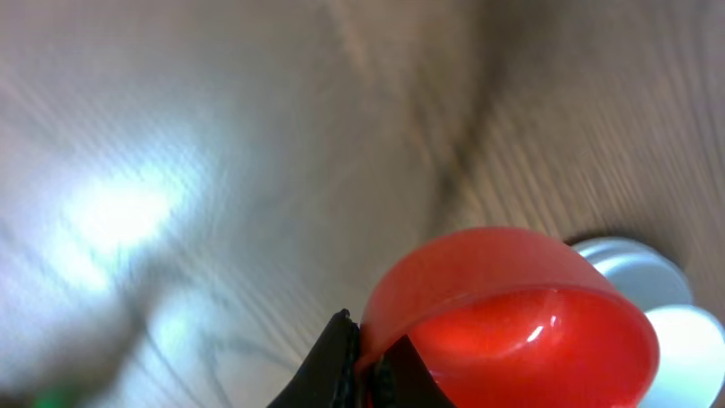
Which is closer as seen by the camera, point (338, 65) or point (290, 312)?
point (338, 65)

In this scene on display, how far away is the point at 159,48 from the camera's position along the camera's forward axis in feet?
0.744

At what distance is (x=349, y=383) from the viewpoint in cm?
6.9

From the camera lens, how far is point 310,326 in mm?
291

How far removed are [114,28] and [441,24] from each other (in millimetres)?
206

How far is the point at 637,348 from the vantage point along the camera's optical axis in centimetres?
9.5

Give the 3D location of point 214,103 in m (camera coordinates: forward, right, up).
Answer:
(0.240, -0.099, 0.066)

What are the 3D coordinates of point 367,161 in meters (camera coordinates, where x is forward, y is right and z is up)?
(0.265, 0.001, 0.031)

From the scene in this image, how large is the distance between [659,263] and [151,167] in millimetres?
380

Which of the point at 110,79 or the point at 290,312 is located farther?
the point at 290,312

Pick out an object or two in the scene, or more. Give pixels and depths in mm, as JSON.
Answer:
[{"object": "empty red cup", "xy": [515, 329], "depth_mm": 112}]

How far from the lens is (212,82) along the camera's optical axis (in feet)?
0.775

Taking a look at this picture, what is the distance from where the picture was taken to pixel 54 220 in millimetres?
243

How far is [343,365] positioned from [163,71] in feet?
0.766

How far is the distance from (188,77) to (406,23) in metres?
0.146

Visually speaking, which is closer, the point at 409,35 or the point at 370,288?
the point at 409,35

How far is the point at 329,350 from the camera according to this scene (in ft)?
0.234

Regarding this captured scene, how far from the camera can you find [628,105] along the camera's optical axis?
286mm
